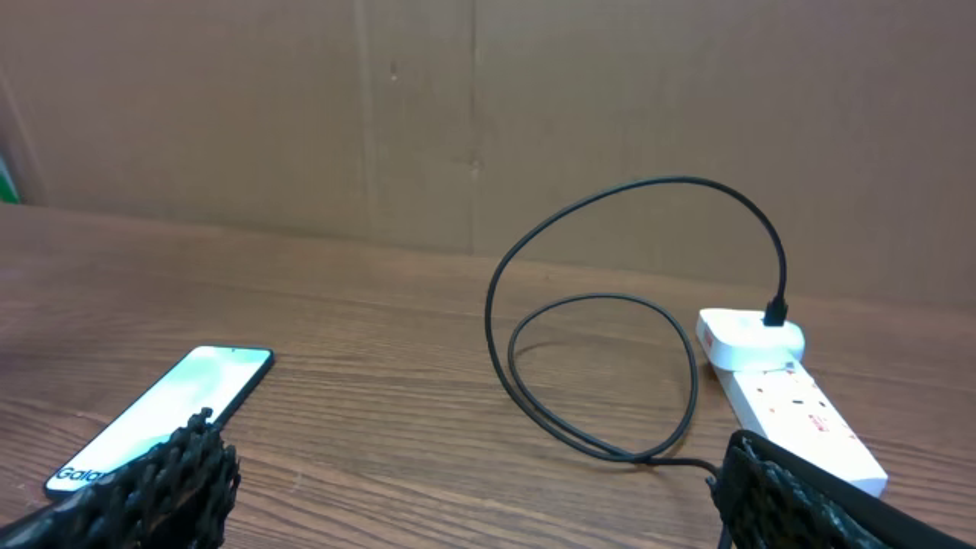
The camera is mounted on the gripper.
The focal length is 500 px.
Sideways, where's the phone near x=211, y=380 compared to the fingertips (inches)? Around 8.6 inches to the left.
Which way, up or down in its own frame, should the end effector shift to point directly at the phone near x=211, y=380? Move down.
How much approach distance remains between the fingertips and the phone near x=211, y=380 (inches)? 9.8 inches along the approach axis.
